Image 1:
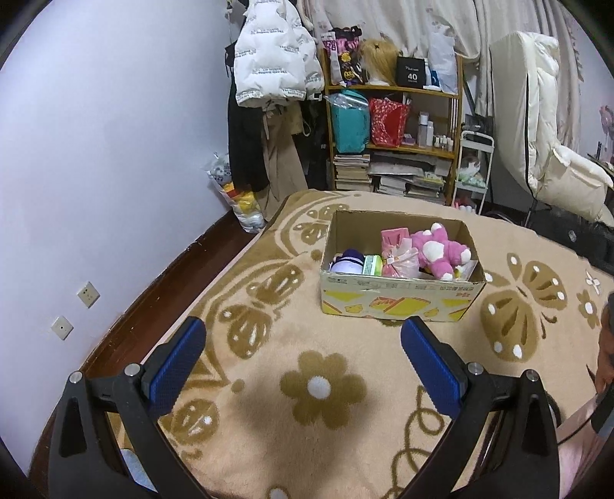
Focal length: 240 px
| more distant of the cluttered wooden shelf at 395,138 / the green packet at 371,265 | cluttered wooden shelf |
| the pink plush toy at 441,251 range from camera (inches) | 12 |
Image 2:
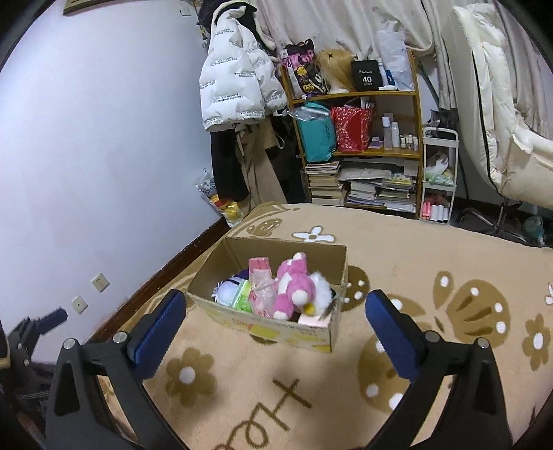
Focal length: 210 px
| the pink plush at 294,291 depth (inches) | 10 |
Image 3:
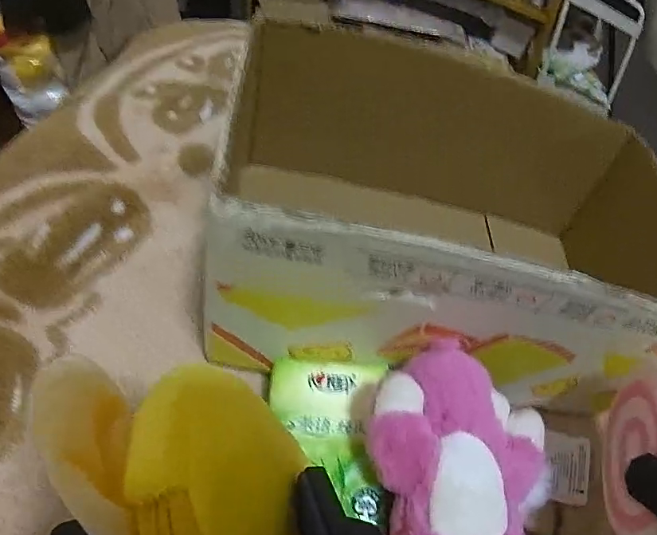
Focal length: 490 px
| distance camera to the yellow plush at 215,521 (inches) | 3 |
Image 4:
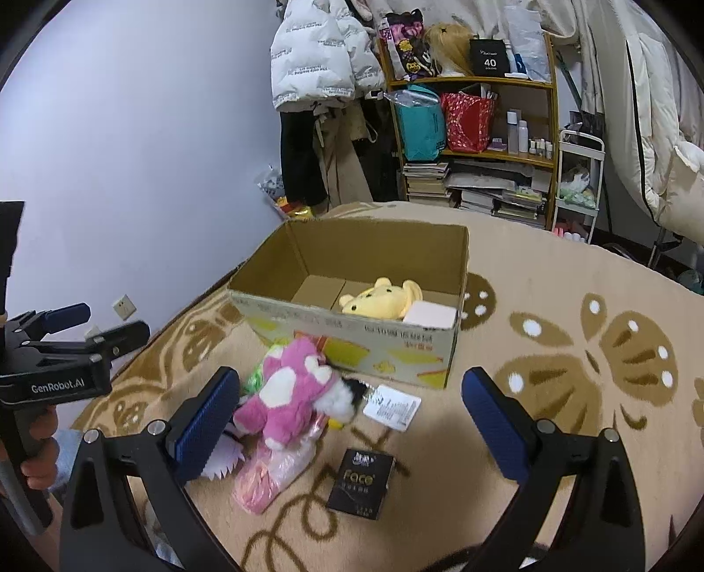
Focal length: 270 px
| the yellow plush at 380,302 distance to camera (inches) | 12 |
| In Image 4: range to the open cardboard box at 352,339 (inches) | 10 |
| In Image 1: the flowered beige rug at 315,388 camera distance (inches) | 11 |
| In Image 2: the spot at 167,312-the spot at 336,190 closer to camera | spot at 167,312 |
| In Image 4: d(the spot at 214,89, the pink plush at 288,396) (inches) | 52 |
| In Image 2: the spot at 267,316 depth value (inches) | 12 |
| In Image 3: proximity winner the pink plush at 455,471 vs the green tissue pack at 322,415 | pink plush |
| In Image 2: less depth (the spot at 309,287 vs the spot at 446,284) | spot at 309,287 |
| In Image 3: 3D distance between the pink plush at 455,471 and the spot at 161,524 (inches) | 5 |
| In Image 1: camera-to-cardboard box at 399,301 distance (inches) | 13 |
